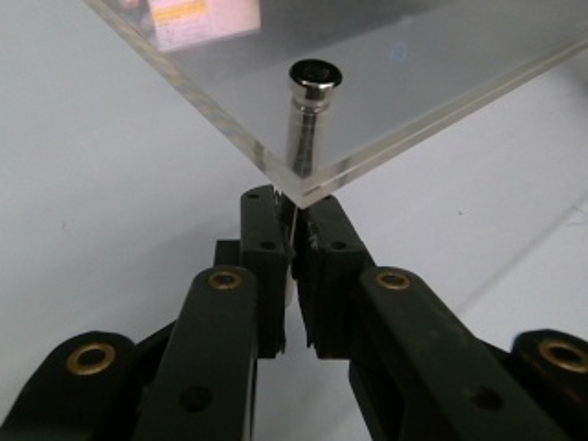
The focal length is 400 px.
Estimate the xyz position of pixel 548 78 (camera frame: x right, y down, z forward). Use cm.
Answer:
(13.3, -7.5, 22.0)

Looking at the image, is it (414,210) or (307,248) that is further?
(414,210)

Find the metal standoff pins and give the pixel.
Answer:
[309, 118]

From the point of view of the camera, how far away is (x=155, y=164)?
13.3 cm

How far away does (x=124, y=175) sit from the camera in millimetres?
128

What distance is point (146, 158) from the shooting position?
0.133 m

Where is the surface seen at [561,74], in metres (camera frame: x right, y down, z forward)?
(0.142, -0.078, 0.225)

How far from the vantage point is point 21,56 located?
0.461 feet

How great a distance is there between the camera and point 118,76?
0.147 metres

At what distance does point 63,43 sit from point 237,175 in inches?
3.54

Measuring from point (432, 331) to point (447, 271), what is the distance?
0.085 m

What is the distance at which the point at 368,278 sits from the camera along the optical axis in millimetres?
76

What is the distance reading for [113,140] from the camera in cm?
13.3

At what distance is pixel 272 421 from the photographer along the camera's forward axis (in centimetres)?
10.3

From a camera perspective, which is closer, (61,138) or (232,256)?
(232,256)

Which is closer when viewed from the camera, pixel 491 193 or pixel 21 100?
pixel 21 100

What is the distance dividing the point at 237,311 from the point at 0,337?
7.4 centimetres

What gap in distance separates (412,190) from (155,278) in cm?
10.0
